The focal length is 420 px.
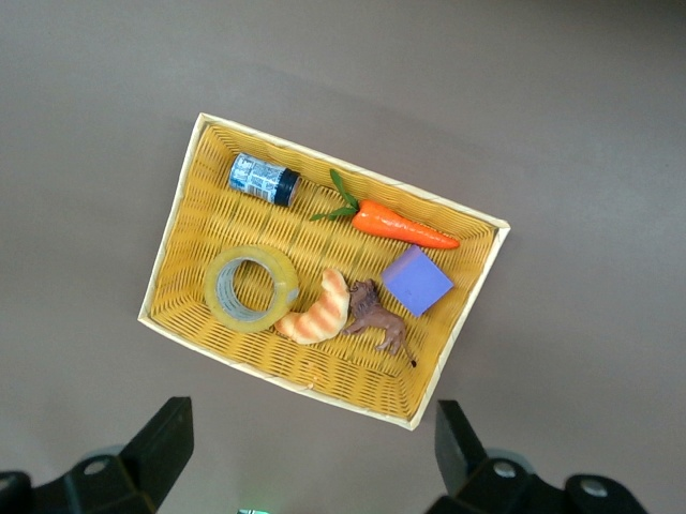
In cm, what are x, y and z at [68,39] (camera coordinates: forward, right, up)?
(53.8, -36.4, 28.8)

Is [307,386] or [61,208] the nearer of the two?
[307,386]

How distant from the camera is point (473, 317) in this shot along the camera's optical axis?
574 mm

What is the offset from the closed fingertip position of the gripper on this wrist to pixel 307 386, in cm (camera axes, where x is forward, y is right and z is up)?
(37.3, -3.9, -10.6)

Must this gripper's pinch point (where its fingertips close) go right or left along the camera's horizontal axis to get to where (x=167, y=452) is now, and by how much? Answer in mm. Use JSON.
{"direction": "left", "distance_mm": 44}

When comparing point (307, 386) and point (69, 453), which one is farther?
point (69, 453)

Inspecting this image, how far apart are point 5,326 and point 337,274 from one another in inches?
19.65

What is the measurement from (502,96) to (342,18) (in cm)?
22.6

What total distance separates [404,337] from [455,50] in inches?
14.90

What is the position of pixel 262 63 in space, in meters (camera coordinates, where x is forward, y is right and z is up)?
(0.533, -0.108, 0.252)

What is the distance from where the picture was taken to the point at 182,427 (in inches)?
5.57

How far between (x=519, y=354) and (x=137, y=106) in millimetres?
622

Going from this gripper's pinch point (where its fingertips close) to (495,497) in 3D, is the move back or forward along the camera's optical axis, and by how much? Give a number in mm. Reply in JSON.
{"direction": "back", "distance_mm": 70}

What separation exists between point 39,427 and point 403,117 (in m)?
0.71

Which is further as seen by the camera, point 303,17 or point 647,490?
point 647,490

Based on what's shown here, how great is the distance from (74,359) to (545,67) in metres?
0.77

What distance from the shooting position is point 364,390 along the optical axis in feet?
1.82

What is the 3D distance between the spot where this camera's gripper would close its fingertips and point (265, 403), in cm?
48.3

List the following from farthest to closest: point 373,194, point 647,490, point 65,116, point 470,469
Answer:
point 647,490 → point 65,116 → point 373,194 → point 470,469

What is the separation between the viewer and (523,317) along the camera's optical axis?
571 mm

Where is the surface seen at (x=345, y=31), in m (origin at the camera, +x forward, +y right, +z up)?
(0.523, 0.000, 0.288)

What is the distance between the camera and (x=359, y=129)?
0.54 metres

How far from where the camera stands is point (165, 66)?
53.9 centimetres

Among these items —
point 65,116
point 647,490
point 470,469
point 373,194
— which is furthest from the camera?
point 647,490

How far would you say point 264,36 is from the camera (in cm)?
52.8

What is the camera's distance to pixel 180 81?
54.1 centimetres

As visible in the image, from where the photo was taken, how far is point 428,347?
54.9 cm
